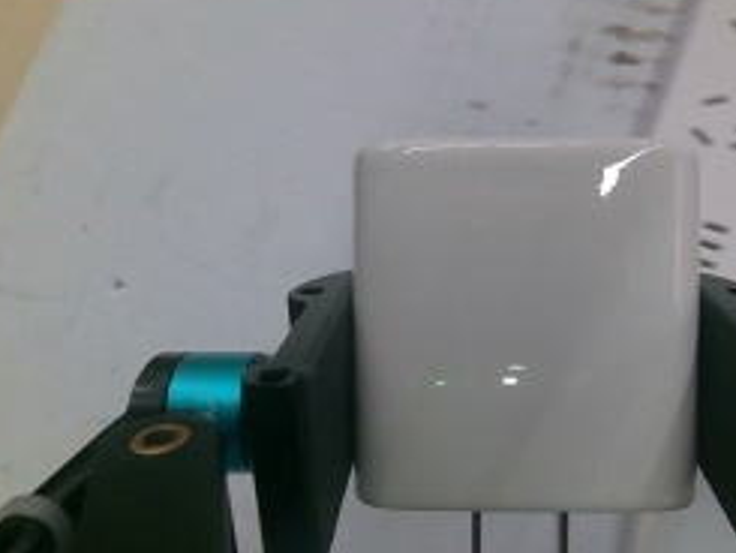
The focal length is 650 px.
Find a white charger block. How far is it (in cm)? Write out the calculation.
Pixel: (527, 235)
Opposite edges: (527, 142), (527, 509)
Span in pixels = 509 - 142 = 367 px
Real span ≈ 5.2 cm
Depth = focal length × real span / span in pixels = 650 × 5.2 / 367 = 9.2 cm
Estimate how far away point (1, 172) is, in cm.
30.6
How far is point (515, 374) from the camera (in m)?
0.092
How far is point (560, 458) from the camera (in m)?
0.093
